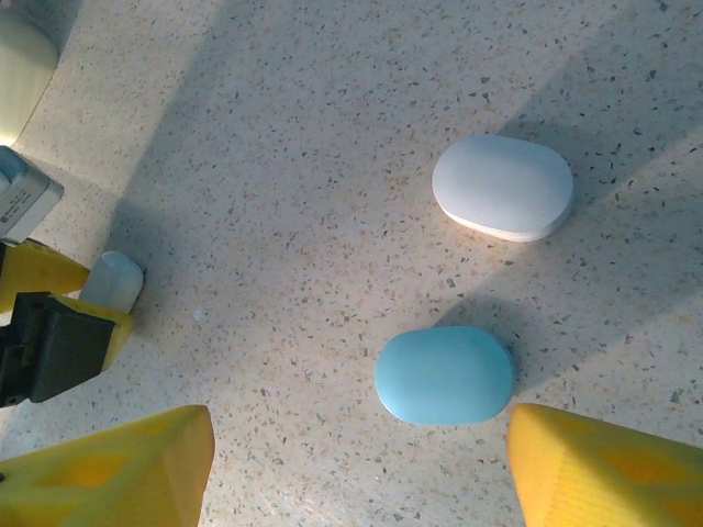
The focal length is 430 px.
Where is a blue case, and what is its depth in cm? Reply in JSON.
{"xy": [445, 376], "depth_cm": 17.7}
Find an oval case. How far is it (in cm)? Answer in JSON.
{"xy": [503, 187], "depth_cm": 17.9}
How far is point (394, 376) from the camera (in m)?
0.19
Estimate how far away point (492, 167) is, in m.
0.18
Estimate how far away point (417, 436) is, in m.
0.20
